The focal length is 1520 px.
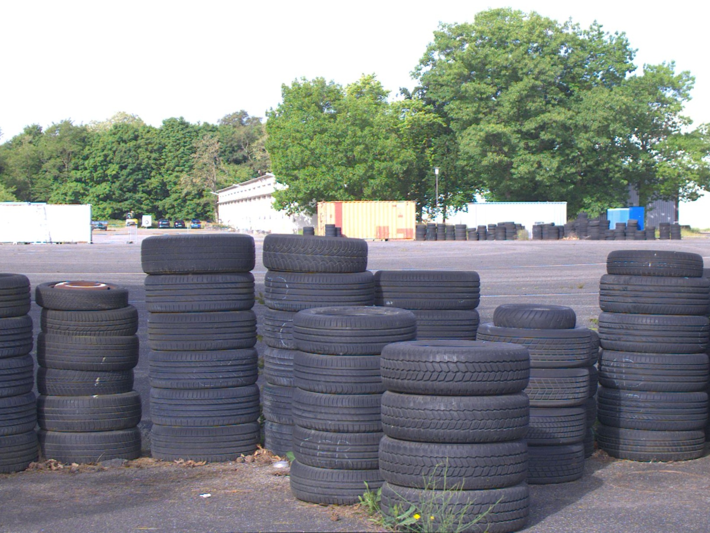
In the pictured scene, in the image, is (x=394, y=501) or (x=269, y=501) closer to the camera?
(x=394, y=501)

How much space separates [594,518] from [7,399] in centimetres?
329

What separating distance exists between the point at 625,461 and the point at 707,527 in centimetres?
165

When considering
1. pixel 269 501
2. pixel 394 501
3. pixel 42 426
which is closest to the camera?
pixel 394 501

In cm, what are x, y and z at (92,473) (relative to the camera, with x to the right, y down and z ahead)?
(-148, 116, 858)

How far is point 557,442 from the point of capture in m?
7.98

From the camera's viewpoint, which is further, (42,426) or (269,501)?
(42,426)

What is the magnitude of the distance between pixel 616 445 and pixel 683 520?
5.20 ft

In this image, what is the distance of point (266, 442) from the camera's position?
882 centimetres

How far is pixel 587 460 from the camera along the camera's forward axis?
8053 mm

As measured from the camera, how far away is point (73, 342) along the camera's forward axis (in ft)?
28.5

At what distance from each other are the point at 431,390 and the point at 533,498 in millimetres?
657

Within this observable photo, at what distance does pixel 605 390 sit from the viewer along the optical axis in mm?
8546

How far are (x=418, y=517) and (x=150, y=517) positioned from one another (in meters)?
1.54

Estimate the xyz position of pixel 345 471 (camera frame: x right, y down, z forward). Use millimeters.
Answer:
(-48, 988, 7414)

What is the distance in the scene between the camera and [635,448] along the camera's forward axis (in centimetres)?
880

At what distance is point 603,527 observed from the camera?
23.6 feet

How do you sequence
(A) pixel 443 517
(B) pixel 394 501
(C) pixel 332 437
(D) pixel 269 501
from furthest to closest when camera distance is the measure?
(D) pixel 269 501 > (C) pixel 332 437 > (B) pixel 394 501 > (A) pixel 443 517

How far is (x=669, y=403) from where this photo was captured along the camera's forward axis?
868cm

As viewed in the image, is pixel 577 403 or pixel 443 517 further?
pixel 577 403

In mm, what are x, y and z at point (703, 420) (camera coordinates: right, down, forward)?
(2013, 884, 8811)

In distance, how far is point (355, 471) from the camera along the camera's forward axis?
24.1 ft

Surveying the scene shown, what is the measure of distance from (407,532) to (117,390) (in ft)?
8.84
